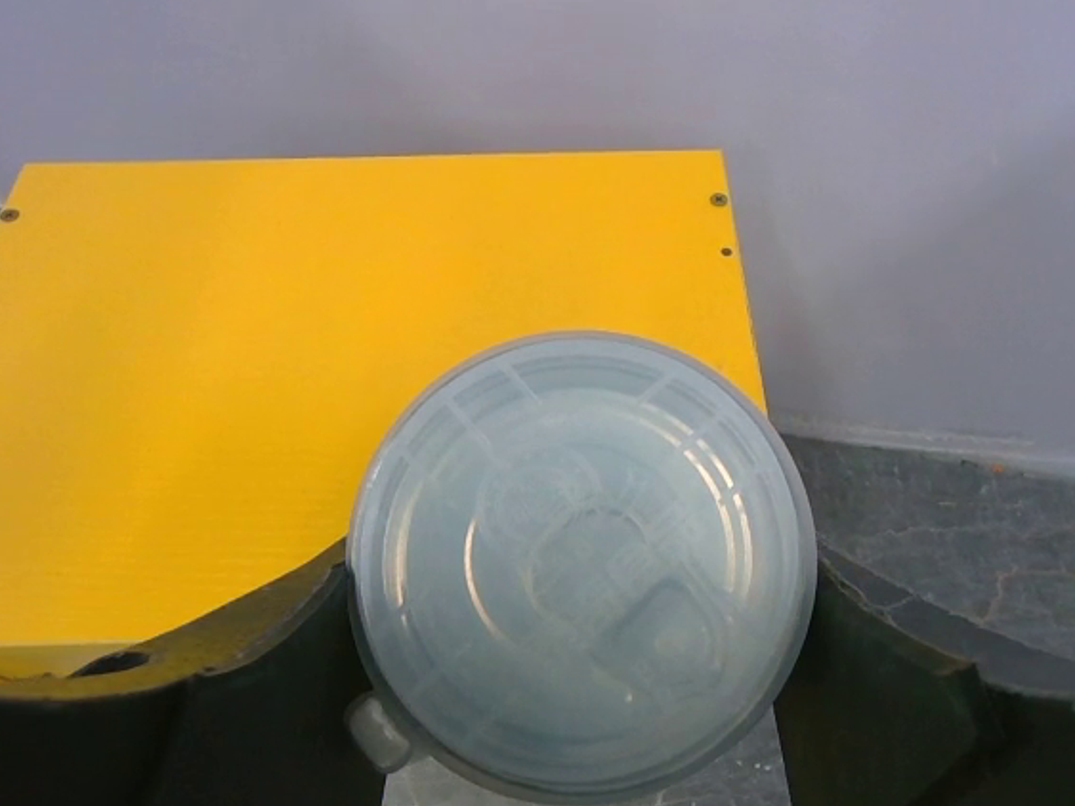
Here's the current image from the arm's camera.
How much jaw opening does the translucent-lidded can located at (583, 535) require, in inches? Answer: 2.6 in.
